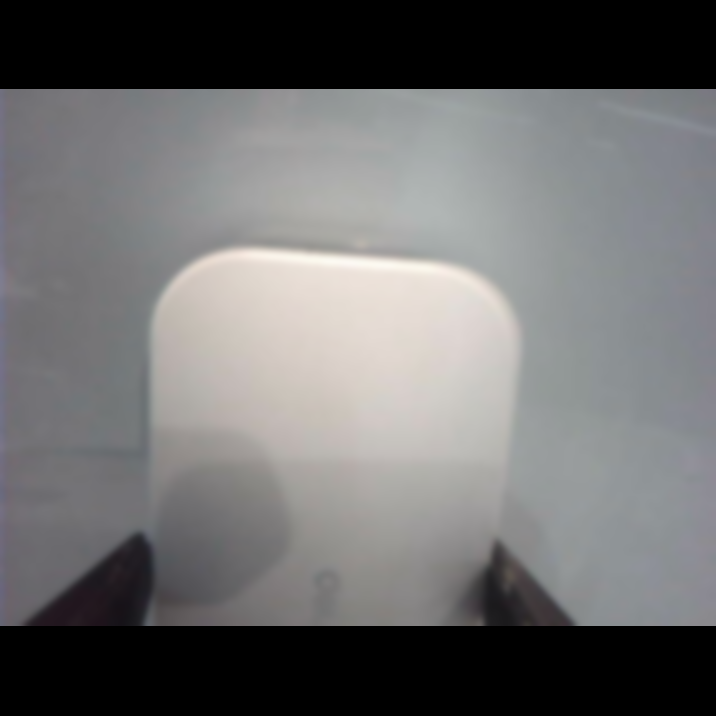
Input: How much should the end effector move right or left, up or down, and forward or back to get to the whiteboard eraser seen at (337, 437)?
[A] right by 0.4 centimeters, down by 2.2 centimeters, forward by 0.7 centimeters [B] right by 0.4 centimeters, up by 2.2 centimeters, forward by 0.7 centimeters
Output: B
